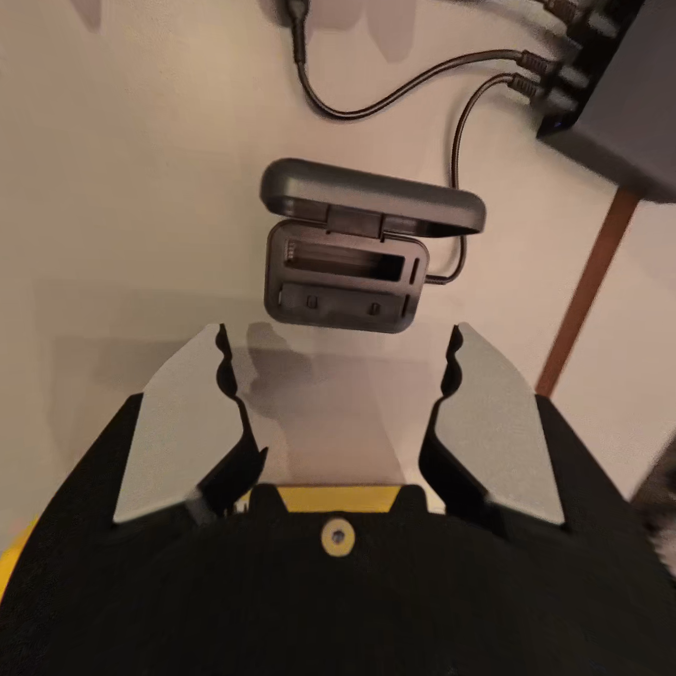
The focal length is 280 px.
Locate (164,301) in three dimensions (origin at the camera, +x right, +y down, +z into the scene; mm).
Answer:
(-108, -22, 177)

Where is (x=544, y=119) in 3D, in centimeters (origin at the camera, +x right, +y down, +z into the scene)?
(11.5, -12.1, 15.8)

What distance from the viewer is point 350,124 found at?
0.151 metres

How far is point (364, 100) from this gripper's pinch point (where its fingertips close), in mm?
116

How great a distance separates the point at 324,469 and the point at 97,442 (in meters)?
0.207

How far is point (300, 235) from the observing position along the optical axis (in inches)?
4.89

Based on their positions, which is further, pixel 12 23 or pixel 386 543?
pixel 12 23

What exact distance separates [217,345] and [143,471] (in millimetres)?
50

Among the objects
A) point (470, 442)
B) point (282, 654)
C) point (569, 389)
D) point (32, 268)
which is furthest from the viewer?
point (569, 389)

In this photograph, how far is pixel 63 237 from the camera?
156mm

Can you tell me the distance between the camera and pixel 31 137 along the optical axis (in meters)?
0.138

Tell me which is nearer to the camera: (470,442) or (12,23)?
(470,442)

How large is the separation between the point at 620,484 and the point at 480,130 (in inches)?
15.37

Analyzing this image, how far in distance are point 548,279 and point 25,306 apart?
0.337m

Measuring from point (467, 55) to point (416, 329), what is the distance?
14.8cm

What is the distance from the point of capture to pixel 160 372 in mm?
92

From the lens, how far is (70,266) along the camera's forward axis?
16.2 centimetres

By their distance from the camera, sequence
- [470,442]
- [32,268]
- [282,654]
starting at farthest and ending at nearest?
[32,268] > [470,442] > [282,654]

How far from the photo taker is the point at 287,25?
13.2cm

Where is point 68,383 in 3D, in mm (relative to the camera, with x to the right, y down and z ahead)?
(-181, 31, 191)

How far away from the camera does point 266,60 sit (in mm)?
136

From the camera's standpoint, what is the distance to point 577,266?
200 mm

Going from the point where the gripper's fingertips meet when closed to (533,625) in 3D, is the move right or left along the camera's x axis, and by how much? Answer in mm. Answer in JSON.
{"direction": "right", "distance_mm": 27}

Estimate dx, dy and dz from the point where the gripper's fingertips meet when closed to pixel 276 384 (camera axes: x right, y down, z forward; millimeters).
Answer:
(-46, 43, 66)

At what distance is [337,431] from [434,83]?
233 millimetres

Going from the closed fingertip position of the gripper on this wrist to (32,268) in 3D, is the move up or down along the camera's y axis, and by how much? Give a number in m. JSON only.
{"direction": "up", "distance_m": 0.031}

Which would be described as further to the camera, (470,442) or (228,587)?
(470,442)
